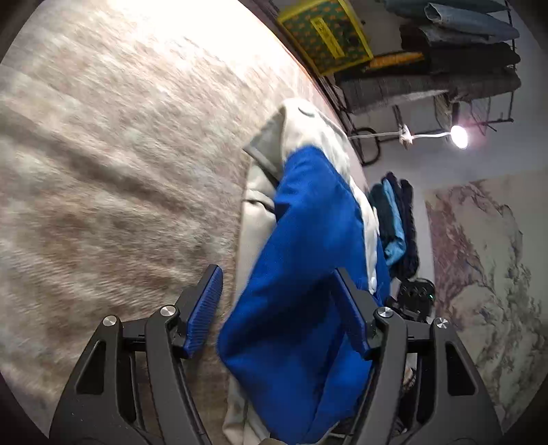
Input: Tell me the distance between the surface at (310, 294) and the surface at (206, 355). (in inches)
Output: about 3.0 in
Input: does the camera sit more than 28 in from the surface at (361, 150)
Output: yes
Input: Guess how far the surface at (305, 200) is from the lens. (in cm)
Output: about 11.9 cm
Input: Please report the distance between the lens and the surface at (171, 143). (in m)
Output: about 0.110 m
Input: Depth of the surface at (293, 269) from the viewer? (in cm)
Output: about 11.0 cm
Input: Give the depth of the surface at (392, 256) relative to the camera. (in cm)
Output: about 51.6 cm
